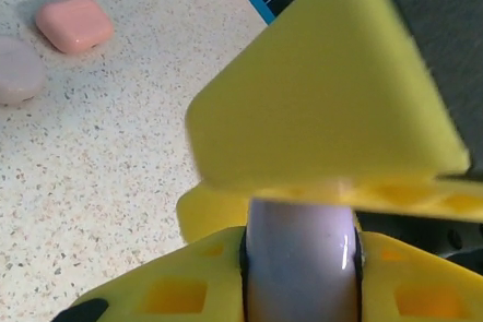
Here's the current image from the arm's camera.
Measured across, the pink case comes to 5.2 cm.
Looking through the camera, the pink case is about 33.3 cm away.
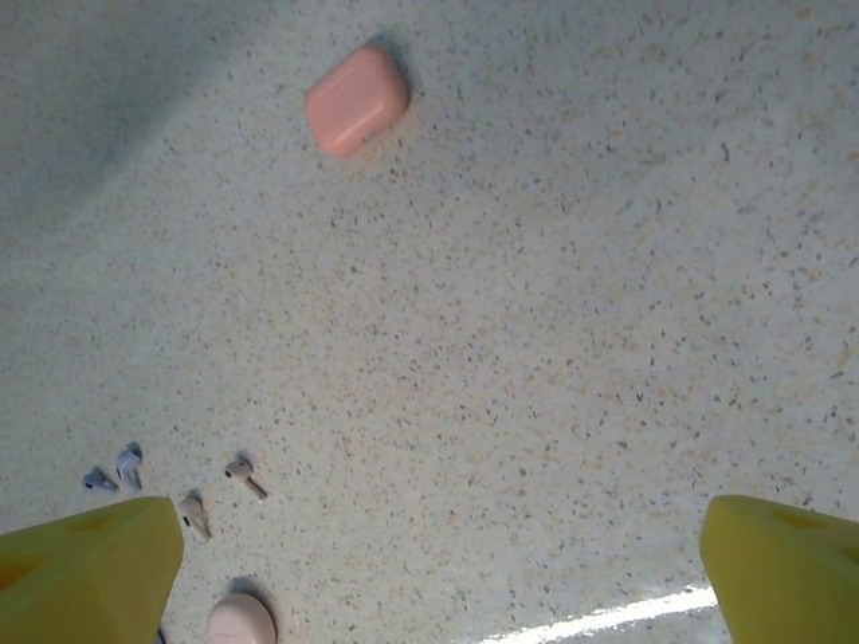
Measured across, the pale pink case at pixel column 363, row 94 comes to 5.7 cm.
Looking through the camera, the tiny earbud at pixel column 239, row 470 is about 33.4 cm away.
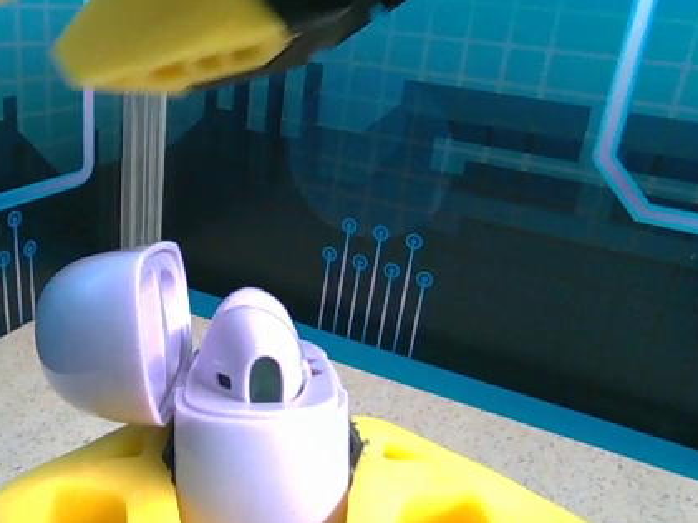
Measured across, the lid at pixel column 113, row 319 comes to 2.0 cm.
Looking through the camera, the lid at pixel column 113, row 319 is about 7.3 cm away.
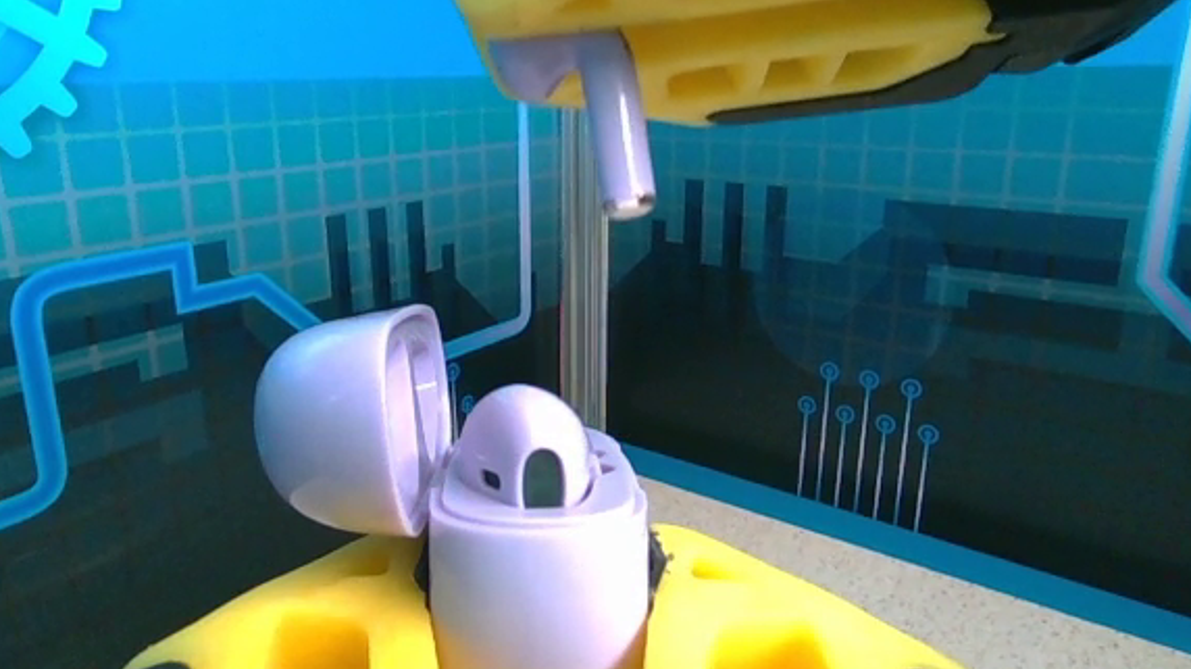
Looking through the camera, the lid at pixel column 352, row 409 is about 7.0 cm away.
